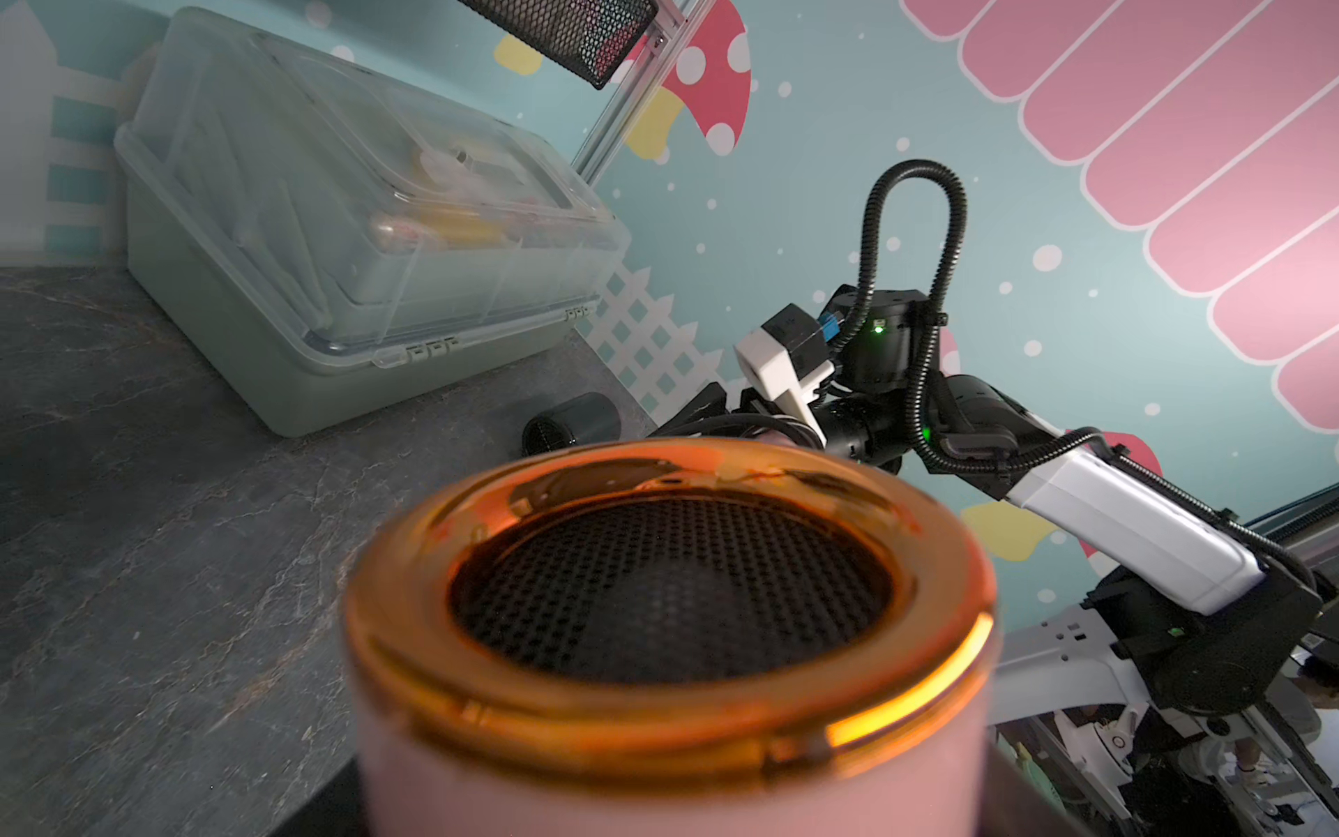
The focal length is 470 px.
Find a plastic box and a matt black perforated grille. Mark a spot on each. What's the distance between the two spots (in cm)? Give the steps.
Plastic box: pixel (369, 242), depth: about 29.9 cm
Matt black perforated grille: pixel (583, 33), depth: about 37.6 cm
Offset across the image: about 21.9 cm
Depth offset = 37.6 - 29.9 = 7.7 cm
Straight-line distance = sqrt(offset across the image^2 + depth offset^2) = sqrt(21.9^2 + 7.7^2) = 23.2 cm
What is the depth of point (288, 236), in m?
0.309
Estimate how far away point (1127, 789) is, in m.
1.041
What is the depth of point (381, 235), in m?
0.299
